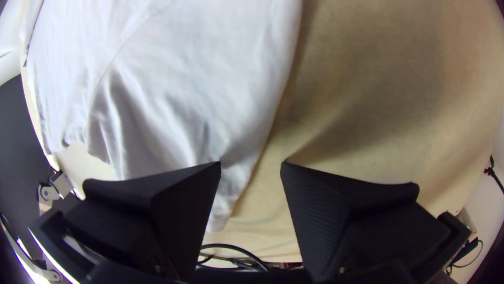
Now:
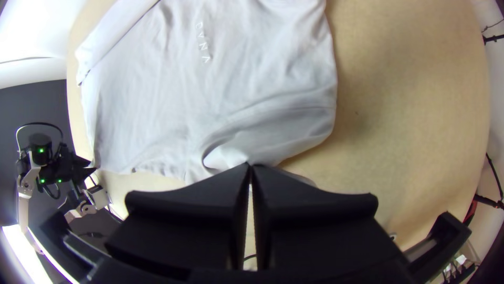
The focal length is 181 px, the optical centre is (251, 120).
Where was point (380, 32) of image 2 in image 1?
out of view
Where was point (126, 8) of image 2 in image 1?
out of view
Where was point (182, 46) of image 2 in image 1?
out of view
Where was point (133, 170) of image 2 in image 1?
[64, 143]
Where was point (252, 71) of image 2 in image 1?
out of view
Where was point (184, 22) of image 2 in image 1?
out of view
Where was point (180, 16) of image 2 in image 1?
out of view
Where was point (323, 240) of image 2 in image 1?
on the gripper
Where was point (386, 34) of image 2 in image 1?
out of view
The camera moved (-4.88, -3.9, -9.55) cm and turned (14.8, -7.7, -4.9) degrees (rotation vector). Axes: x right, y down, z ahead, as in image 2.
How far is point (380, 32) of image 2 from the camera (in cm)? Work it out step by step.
In image 1: out of view, so can't triangulate
Depth ≈ 14.0 cm
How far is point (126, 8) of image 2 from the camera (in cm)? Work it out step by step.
In image 1: out of view, so can't triangulate
Depth ≈ 24.9 cm
